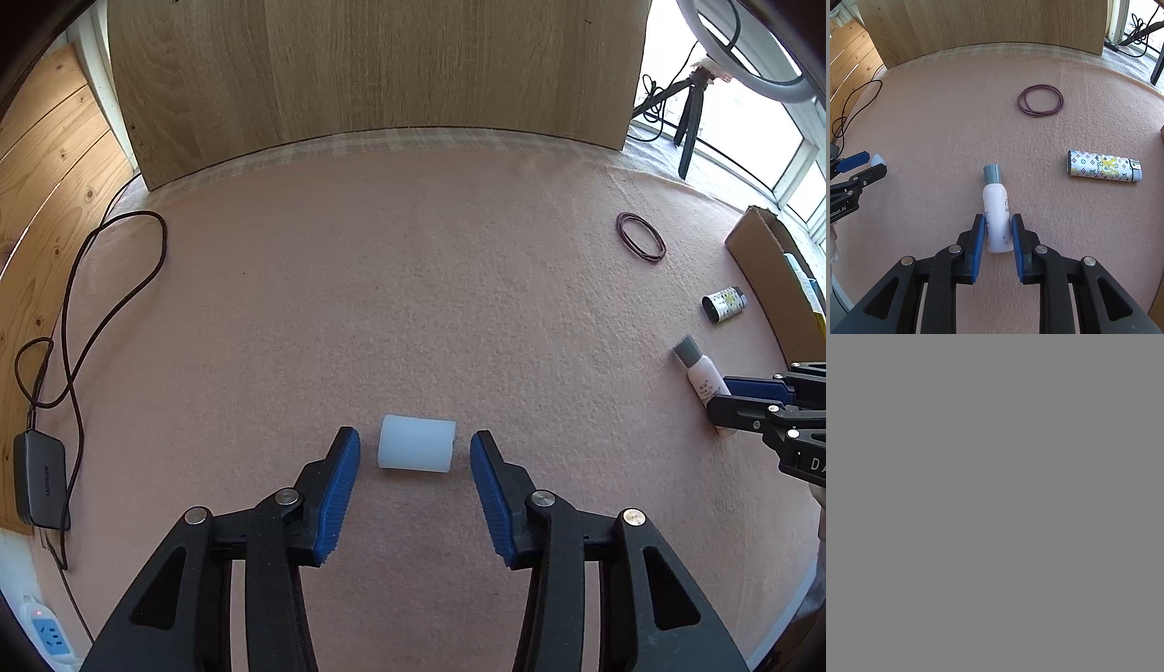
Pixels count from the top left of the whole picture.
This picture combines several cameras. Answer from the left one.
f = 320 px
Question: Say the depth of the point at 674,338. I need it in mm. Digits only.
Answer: 154

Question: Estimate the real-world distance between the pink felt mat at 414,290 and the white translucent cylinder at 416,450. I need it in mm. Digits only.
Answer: 83

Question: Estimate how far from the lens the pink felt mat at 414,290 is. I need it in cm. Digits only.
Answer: 16.2

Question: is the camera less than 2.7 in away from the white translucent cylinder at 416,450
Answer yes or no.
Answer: No.

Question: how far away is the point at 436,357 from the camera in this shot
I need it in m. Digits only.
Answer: 0.146

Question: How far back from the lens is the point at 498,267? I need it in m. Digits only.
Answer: 0.170

